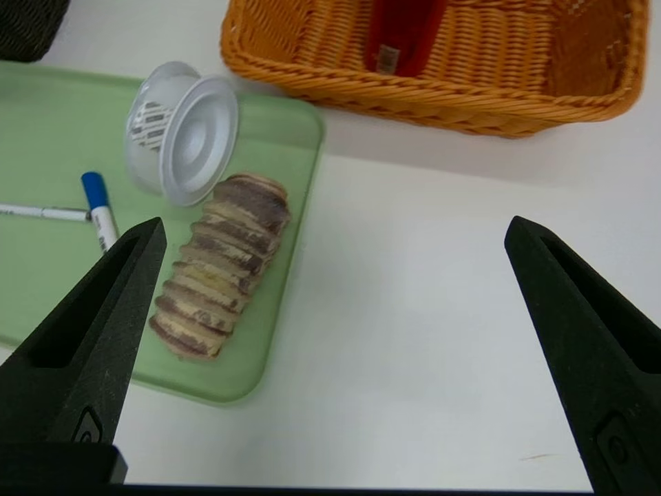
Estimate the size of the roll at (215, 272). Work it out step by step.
Actual span ≈ 15.1 cm
Edge pixels: (172, 351), (267, 179)
Apparent span = √((267 - 172)² + (351 - 179)²) = 196 px
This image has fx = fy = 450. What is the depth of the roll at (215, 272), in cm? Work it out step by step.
Distance = focal length · actual span / apparent span = 450 · 15.1 / 196 = 34.7 cm
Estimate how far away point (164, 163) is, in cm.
31.6
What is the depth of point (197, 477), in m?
0.330
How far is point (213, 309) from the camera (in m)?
0.326
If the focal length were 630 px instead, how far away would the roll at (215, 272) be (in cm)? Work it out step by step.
Distance = focal length · actual span / apparent span = 630 · 15.1 / 196 = 48.5 cm
